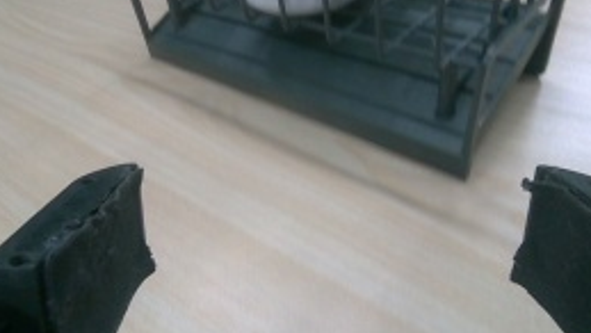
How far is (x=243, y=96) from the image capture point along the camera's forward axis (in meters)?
0.29

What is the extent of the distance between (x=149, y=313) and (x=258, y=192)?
7.2cm

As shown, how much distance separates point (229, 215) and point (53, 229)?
0.497 ft

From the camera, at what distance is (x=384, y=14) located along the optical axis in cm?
27.0

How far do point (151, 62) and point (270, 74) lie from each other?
0.10m

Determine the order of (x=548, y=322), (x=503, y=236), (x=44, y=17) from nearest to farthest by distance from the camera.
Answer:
(x=548, y=322)
(x=503, y=236)
(x=44, y=17)

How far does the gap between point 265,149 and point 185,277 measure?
0.08 metres

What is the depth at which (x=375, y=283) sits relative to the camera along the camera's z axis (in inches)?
7.38

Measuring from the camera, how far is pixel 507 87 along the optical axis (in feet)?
0.73

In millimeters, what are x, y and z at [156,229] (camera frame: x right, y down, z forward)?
(-62, 28, 221)

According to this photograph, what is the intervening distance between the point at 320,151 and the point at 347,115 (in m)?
0.02

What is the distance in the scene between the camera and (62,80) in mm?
330

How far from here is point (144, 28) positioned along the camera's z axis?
12.88 inches

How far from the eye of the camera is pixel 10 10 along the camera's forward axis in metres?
0.44

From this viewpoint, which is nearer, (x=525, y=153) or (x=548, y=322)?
(x=548, y=322)

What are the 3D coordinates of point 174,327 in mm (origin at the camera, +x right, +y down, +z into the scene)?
(-45, 60, 184)

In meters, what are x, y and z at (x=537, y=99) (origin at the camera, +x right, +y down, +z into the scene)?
(0.124, -0.035, 0.256)

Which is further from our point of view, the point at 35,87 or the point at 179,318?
the point at 35,87

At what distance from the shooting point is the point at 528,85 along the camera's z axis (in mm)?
265

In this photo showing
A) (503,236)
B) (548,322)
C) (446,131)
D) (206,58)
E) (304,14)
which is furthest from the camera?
(206,58)

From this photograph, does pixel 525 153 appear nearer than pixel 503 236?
No

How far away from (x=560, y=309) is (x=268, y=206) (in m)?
0.15

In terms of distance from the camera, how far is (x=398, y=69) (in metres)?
0.25
